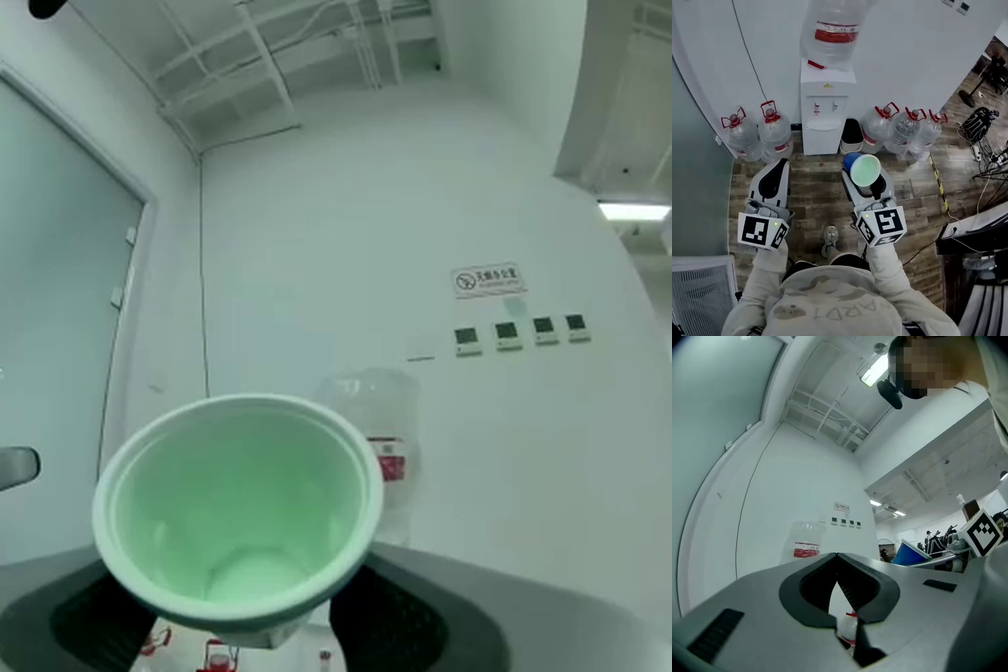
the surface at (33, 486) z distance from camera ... 46.5 cm
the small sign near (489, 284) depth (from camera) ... 109.4 cm
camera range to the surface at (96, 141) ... 92.0 cm
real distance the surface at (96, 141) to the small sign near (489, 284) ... 169.1 cm
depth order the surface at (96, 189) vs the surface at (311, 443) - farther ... The surface at (96, 189)
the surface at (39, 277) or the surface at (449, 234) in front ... The surface at (39, 277)
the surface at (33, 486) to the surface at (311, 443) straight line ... 98.0 cm
